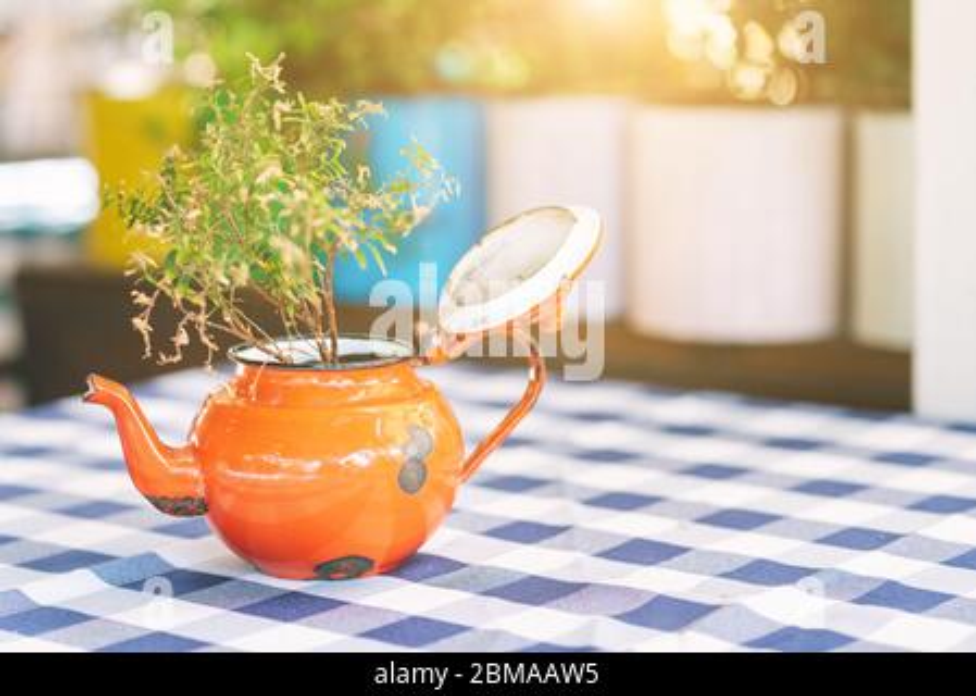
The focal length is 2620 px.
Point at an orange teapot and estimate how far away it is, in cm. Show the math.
Position in the image: (355, 420)
Opposite edges: (181, 516), (598, 242)
Size in the image = sqrt((598 - 181)^2 + (516 - 242)^2) = 499 px
Physical size: about 25.9 cm
Depth = focal length * physical size / size in the image = 2620 * 25.9 / 499 = 136.0 cm
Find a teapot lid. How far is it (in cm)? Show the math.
Position in the image: (518, 268)
Opposite edges: (440, 325), (596, 214)
Size in the image = sqrt((596 - 440)^2 + (325 - 214)^2) = 191 px
Physical size: about 10.0 cm
Depth = focal length * physical size / size in the image = 2620 * 10.0 / 191 = 137.2 cm
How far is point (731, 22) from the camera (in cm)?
199.5
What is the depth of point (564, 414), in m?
1.830
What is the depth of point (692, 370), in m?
1.920
